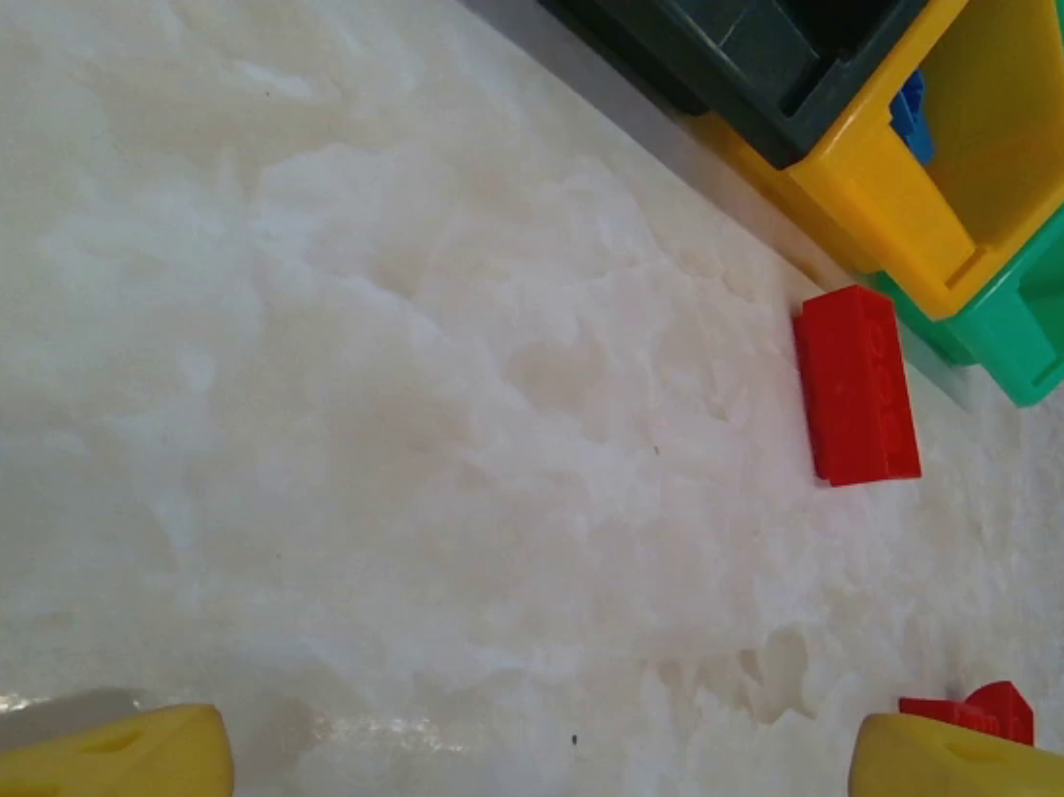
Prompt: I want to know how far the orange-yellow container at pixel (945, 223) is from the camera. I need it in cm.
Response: 25.7 cm

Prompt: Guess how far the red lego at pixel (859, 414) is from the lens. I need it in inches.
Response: 9.6 in

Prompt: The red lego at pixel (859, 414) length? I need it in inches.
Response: 2.5 in

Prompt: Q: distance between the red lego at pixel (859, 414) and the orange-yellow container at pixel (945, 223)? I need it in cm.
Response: 7.6 cm

